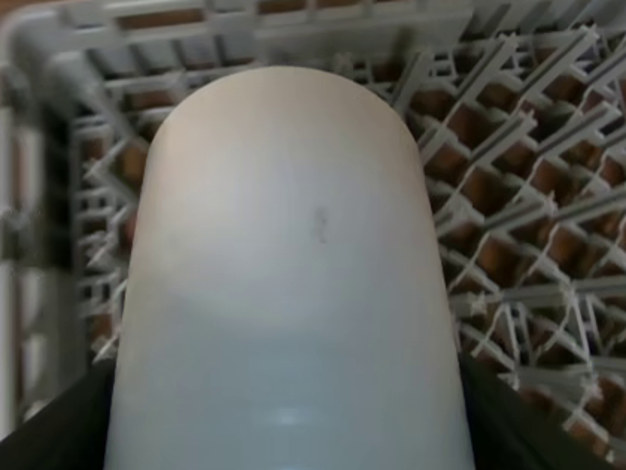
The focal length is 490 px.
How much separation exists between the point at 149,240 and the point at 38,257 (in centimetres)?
25.9

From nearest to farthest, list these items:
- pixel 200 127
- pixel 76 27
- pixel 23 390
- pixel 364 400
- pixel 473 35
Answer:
pixel 364 400 → pixel 200 127 → pixel 23 390 → pixel 76 27 → pixel 473 35

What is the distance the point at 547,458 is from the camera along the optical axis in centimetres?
7.0

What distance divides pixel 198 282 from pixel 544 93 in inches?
15.71

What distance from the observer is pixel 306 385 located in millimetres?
66

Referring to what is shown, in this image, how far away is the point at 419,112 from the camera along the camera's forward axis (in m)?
0.39

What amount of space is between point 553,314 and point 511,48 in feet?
0.61

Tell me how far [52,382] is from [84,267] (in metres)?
0.09

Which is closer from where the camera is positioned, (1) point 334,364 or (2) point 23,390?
(1) point 334,364

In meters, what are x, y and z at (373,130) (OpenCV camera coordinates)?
(0.011, -0.020, 0.092)

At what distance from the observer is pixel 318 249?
7.4 centimetres

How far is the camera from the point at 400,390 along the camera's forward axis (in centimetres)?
7.1

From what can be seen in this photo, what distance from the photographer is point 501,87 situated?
1.302ft

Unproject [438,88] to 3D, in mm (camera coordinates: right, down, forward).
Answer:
(100, -117, 393)

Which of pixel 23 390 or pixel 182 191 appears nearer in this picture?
pixel 182 191

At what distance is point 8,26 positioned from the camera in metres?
0.29

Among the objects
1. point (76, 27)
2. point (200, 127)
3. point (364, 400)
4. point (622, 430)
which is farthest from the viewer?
point (622, 430)

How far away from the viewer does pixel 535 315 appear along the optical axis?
36.0 centimetres

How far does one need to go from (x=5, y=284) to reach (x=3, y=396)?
2.38 inches

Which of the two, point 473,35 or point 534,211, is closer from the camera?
point 534,211

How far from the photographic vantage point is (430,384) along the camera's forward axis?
0.08 meters

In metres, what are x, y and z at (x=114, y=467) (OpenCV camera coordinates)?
(-0.030, 0.035, 0.071)

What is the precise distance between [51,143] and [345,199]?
32.3cm
